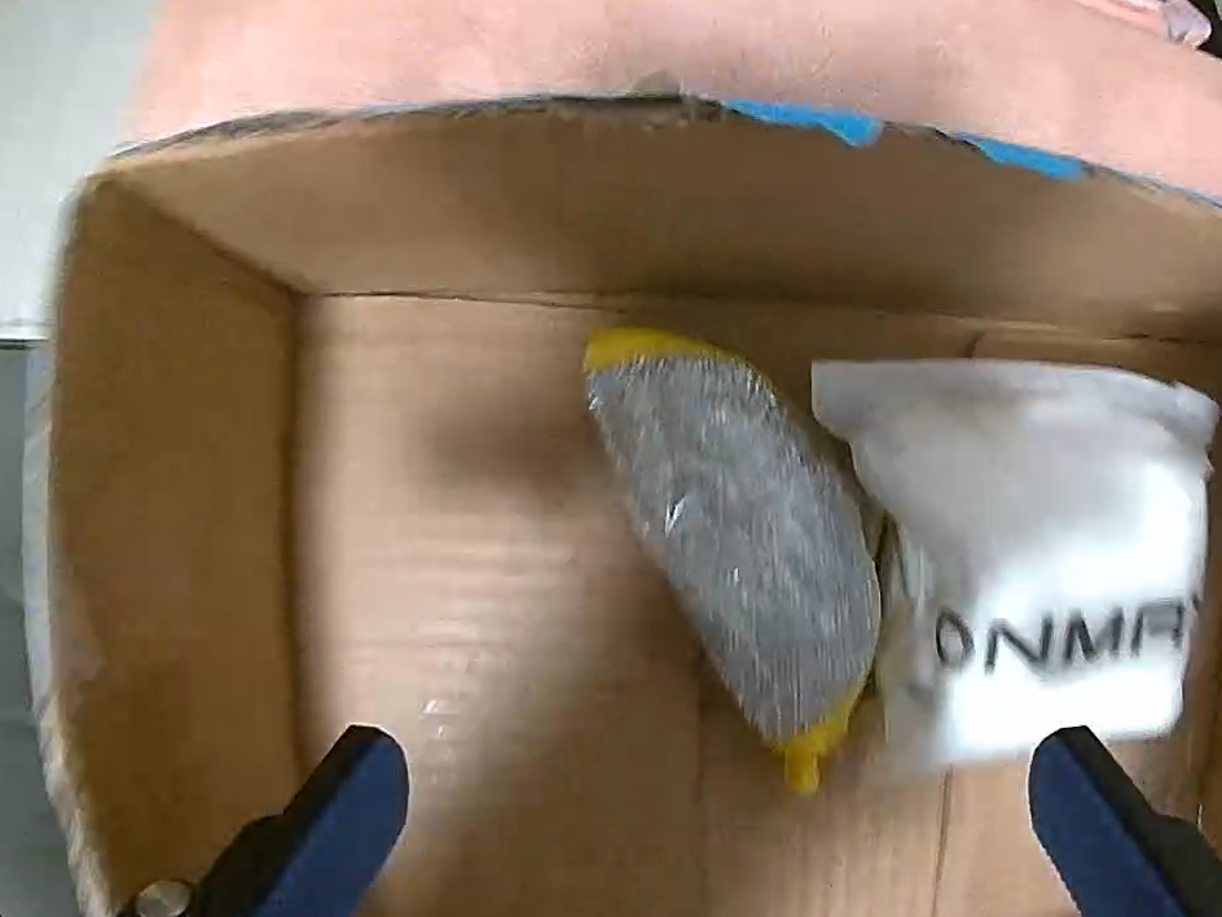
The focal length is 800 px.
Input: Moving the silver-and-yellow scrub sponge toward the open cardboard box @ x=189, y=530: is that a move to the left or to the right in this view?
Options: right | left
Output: left
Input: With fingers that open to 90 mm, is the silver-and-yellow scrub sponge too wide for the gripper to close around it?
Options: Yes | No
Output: No
